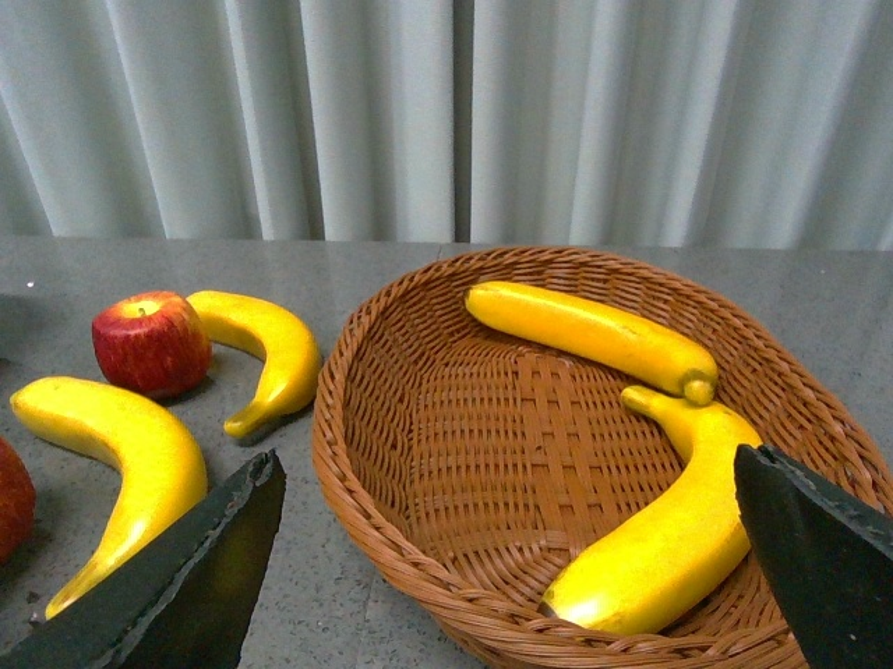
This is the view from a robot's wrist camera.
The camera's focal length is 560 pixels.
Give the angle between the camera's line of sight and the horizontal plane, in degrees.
29
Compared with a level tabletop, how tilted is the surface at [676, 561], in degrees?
21
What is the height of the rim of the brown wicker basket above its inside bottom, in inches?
2.3
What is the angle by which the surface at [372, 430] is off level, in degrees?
59
